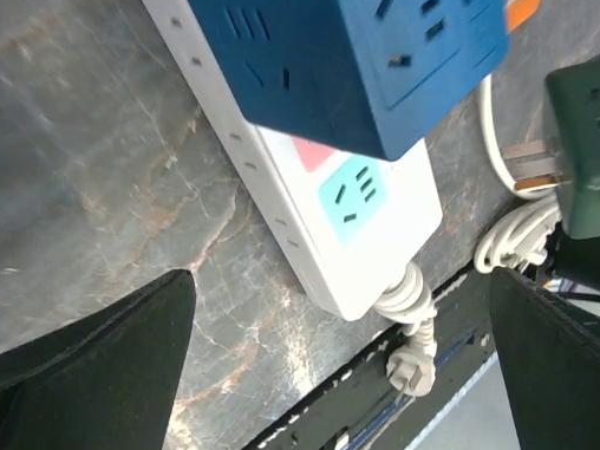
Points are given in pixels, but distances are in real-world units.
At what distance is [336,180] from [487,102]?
15.6 centimetres

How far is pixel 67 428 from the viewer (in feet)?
0.28

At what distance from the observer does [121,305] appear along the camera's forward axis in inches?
4.54

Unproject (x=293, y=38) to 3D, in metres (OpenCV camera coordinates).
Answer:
(-0.001, -0.042, 0.115)

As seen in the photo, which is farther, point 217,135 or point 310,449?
point 310,449

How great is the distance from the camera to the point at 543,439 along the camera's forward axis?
10.4cm

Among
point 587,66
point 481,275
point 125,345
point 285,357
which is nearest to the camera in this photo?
point 125,345

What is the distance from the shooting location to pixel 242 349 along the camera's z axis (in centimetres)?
23.7

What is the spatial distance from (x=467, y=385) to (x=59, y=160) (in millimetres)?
382

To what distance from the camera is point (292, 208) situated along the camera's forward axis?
7.50 inches

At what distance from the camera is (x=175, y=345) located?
13.6 cm

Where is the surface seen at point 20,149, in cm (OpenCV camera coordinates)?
(-7.9, -2.2, 15.2)

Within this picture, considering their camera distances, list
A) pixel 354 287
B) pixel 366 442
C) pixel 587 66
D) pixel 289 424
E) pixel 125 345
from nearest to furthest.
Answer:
pixel 125 345 → pixel 587 66 → pixel 354 287 → pixel 289 424 → pixel 366 442

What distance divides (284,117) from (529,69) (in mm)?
271

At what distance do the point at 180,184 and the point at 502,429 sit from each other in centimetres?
49.8

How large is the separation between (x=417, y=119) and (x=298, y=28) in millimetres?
36

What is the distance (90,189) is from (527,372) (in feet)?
0.45

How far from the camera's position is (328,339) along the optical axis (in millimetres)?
279

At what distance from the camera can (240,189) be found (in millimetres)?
209

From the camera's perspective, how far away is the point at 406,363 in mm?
317

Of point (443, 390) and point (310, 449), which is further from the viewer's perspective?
point (443, 390)

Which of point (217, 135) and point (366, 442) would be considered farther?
point (366, 442)

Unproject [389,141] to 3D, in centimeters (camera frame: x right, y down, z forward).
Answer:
(2.1, -2.0, 11.9)
